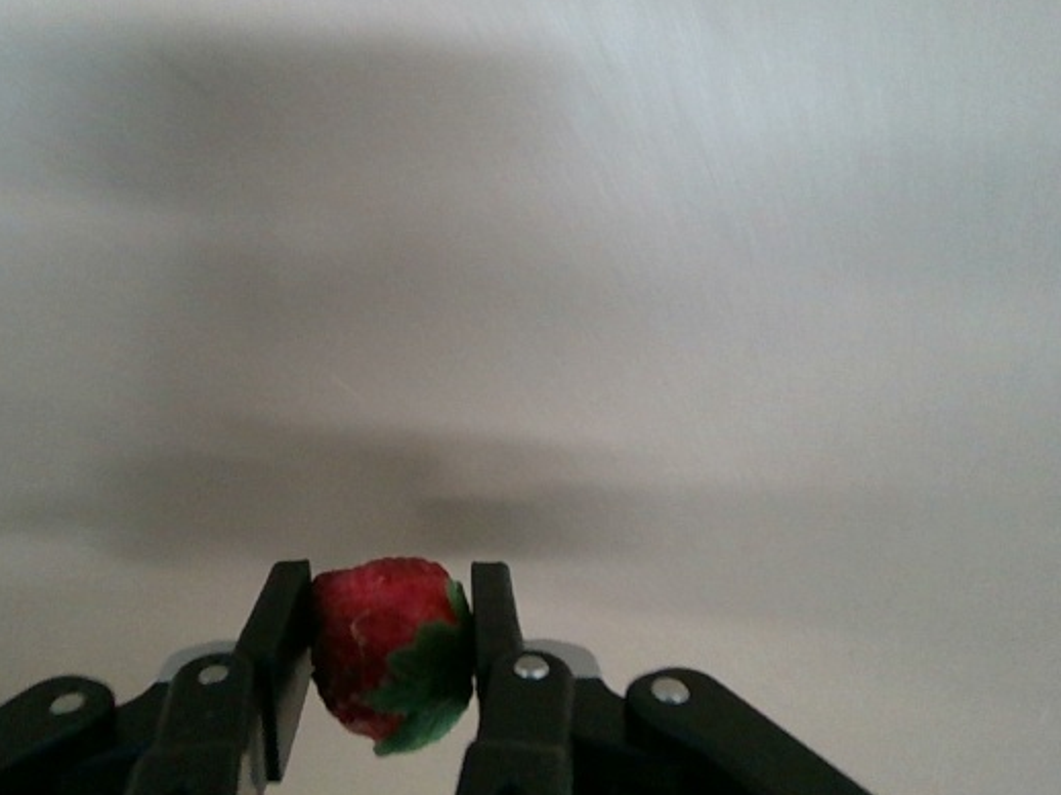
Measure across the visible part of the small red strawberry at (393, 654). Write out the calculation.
Actual size ≈ 3.3 cm
Endpoints: (393, 558), (393, 752)
Apparent size = 752 − 558 = 194 px
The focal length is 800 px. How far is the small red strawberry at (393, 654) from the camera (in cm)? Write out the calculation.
Distance from the camera = focal length × actual size / apparent size = 800 × 3.3 / 194 = 13.6 cm
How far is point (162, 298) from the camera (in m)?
0.176
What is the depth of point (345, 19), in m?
0.159
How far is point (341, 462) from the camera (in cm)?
18.7
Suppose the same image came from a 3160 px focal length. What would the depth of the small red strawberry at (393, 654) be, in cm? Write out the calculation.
Distance from the camera = focal length × actual size / apparent size = 3160 × 3.3 / 194 = 53.8 cm
